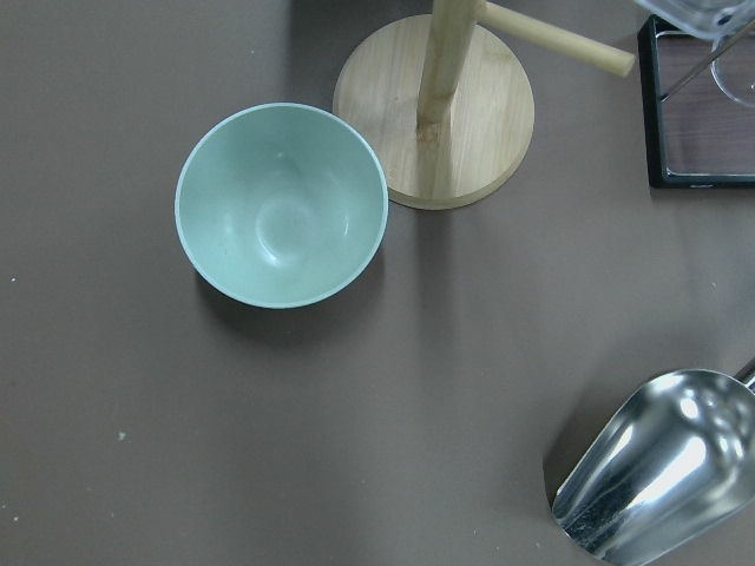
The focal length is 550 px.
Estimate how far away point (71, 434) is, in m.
0.38
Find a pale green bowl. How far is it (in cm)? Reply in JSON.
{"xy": [281, 193], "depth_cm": 39.7}
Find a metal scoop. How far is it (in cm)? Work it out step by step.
Pixel: (667, 471)
Endpoints: (629, 399), (706, 528)
Size in the image = √((706 − 629)² + (528 − 399)²) = 150 px
Actual size ≈ 9.8 cm
Depth = focal length × actual size / size in the image = 550 × 9.8 / 150 = 35.9 cm
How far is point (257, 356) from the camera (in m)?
0.39
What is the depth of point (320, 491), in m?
0.38
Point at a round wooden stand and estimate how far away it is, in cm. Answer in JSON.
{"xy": [450, 165], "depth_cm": 40.1}
